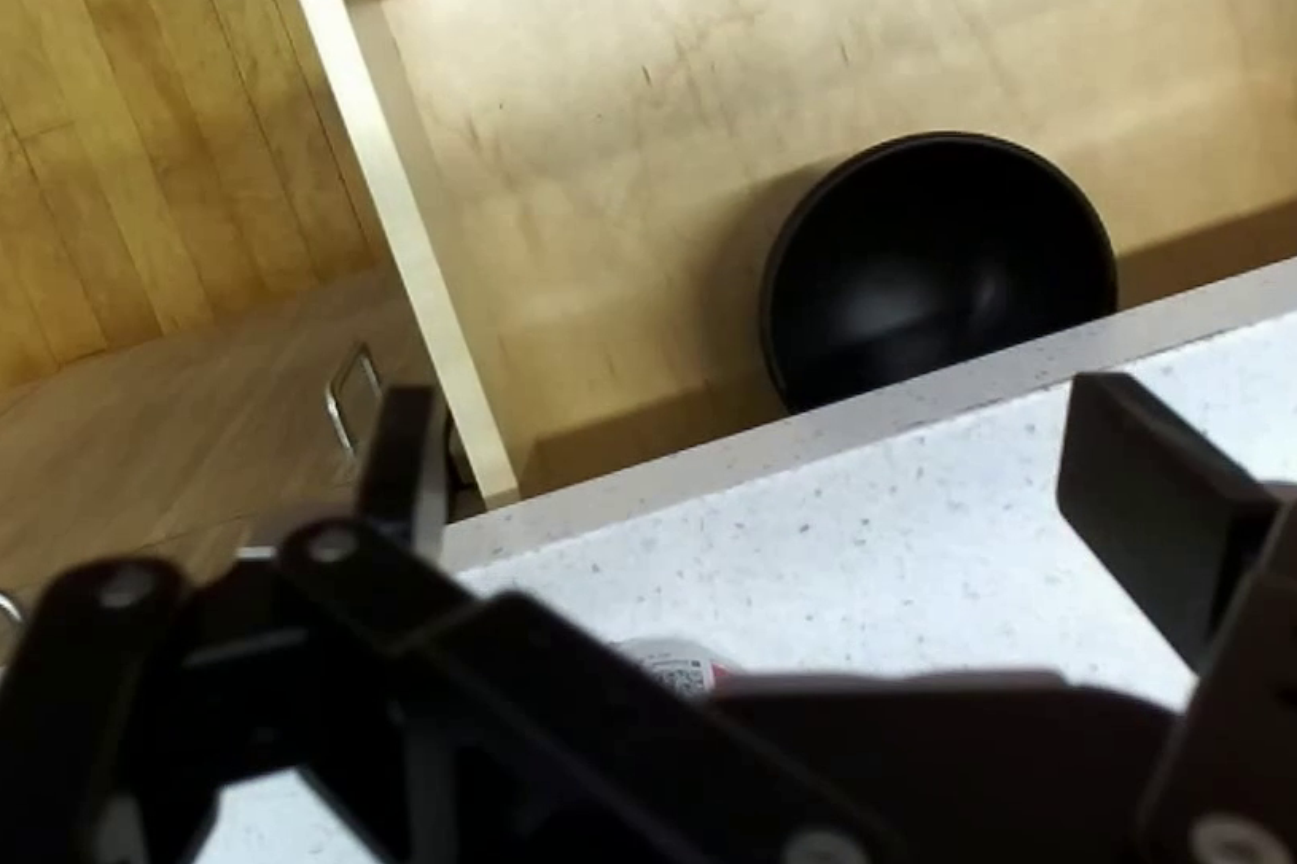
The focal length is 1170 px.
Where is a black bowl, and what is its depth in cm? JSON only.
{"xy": [939, 268], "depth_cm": 41.8}
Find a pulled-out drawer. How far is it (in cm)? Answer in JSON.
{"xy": [605, 116], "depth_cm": 44.1}
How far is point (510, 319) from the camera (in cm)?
46.1
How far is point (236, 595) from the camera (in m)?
0.12
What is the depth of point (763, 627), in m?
0.33
